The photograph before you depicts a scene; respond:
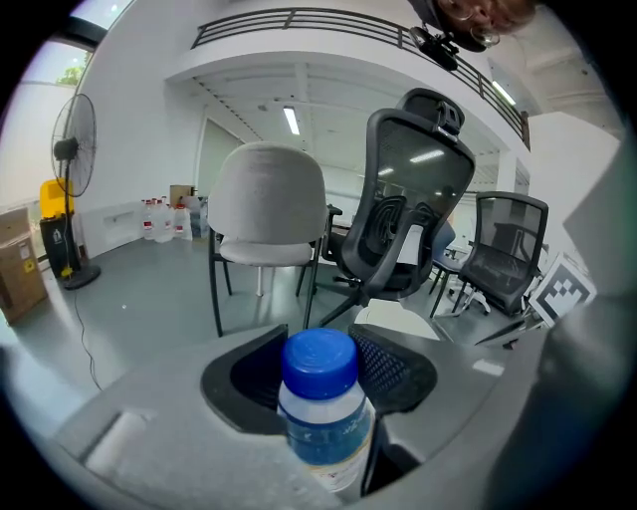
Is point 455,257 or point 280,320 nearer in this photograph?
point 280,320

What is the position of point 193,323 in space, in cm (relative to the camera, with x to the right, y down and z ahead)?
(-67.0, 38.2, 63.2)

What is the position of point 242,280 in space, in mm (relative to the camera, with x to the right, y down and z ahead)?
(-599, 221, 1112)

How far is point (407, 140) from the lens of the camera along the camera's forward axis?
15.76 inches

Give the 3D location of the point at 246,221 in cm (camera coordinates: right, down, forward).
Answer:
(-19.9, -8.6, 39.2)

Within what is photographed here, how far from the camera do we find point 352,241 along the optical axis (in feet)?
1.946

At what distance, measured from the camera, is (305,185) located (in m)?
0.380

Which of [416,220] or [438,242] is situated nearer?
[416,220]

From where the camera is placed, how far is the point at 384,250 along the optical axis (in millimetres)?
619

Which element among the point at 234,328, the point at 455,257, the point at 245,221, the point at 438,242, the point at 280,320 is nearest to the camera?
the point at 245,221

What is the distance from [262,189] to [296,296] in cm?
85.9

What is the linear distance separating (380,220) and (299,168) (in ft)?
1.311

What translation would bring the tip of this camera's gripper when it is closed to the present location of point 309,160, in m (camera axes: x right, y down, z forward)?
(-0.030, -0.282, 0.231)

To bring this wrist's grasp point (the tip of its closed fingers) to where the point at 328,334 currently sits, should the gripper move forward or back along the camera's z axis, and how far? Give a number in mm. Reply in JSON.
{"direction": "back", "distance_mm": 25}

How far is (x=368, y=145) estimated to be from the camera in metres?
0.428

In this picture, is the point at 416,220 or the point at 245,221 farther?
the point at 416,220

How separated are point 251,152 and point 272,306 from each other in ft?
2.816

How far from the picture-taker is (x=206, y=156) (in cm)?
253.9

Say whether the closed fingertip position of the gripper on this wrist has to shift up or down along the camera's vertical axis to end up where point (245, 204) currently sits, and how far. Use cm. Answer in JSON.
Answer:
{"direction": "up", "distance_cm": 18.0}

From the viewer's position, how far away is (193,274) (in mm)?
1029

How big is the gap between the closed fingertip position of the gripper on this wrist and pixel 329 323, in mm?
812

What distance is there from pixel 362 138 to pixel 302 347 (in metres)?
4.600

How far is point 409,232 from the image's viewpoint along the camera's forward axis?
51.7cm

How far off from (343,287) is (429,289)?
124.0cm

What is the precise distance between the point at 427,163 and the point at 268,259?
0.711m

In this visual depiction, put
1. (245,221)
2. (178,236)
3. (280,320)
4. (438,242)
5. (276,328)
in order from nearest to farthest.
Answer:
(276,328) → (245,221) → (280,320) → (438,242) → (178,236)

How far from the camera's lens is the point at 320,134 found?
11.630 feet
